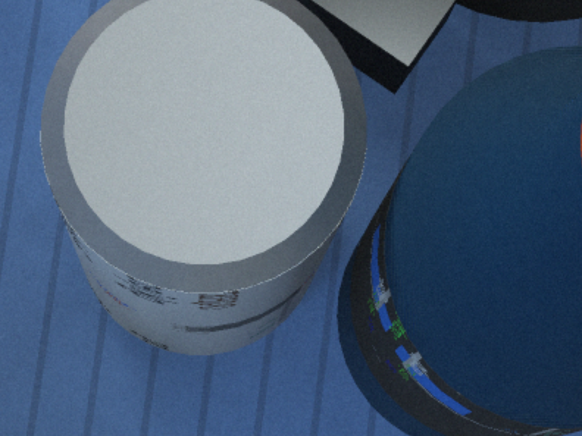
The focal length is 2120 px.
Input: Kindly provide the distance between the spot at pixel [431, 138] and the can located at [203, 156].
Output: 1.4 inches
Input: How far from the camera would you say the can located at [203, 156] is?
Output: 13.3 inches
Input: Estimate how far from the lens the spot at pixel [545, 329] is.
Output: 12.1 inches
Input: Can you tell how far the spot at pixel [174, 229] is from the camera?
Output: 13.3 inches
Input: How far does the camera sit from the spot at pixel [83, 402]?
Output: 18.3 inches
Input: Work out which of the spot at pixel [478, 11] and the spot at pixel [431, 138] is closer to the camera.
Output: the spot at pixel [431, 138]
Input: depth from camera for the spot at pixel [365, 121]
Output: 13.6 inches
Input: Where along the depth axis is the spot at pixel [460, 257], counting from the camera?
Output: 12.4 inches
